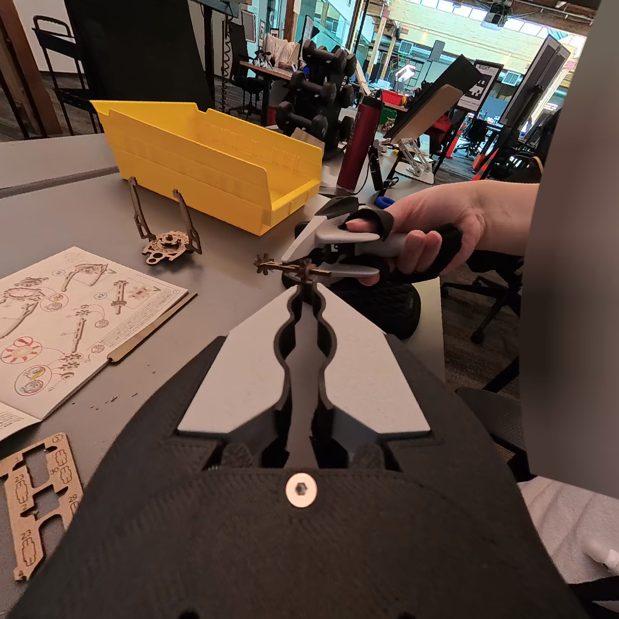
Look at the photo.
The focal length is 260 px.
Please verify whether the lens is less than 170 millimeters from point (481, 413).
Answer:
No.
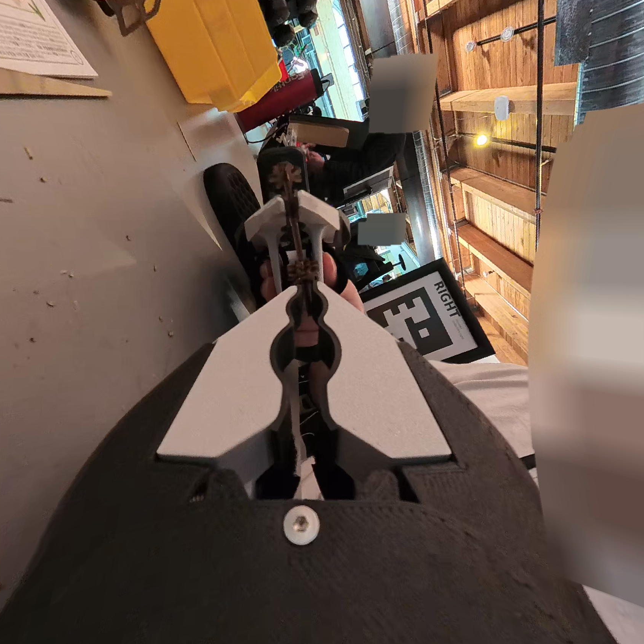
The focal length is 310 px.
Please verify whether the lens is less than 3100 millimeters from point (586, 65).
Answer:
Yes.
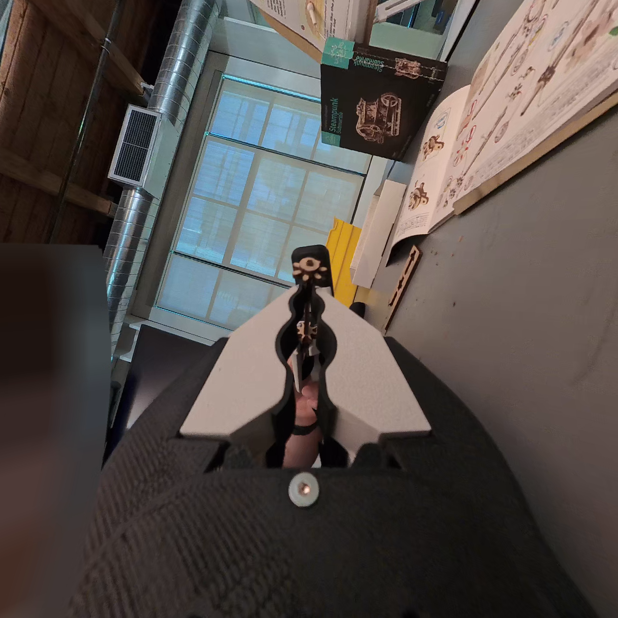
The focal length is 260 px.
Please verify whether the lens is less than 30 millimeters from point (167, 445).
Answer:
No.
